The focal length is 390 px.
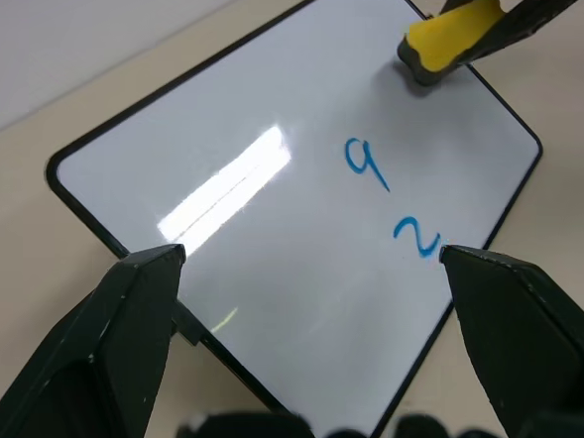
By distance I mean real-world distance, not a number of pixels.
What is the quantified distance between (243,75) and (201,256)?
107 millimetres

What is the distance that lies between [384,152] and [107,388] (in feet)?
0.70

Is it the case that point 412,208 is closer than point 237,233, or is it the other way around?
point 237,233

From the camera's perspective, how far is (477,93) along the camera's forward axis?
29.8 centimetres

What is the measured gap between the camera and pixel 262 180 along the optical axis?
0.675 ft

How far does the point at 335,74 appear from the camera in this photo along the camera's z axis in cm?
24.9

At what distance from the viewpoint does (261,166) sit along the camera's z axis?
0.21 metres

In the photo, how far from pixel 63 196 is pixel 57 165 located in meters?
0.01

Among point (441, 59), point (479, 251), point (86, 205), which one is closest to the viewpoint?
point (479, 251)

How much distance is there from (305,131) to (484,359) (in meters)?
0.17

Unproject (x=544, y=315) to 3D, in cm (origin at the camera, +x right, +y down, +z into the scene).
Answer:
(4.3, 1.7, 6.7)

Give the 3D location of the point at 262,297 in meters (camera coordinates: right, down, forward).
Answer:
(-0.014, 0.038, 0.186)

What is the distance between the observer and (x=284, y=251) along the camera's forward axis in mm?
198

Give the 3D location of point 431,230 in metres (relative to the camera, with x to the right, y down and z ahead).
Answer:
(0.085, 0.007, 0.240)

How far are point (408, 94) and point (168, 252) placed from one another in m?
0.23

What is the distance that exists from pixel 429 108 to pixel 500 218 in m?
0.09

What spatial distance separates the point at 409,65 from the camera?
10.24 inches

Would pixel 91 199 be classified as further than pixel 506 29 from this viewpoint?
No

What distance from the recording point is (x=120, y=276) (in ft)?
0.24

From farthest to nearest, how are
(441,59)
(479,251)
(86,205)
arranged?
(441,59), (86,205), (479,251)

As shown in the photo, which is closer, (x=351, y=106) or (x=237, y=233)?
(x=237, y=233)

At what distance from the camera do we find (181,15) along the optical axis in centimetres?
31.1

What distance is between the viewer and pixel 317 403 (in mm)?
182
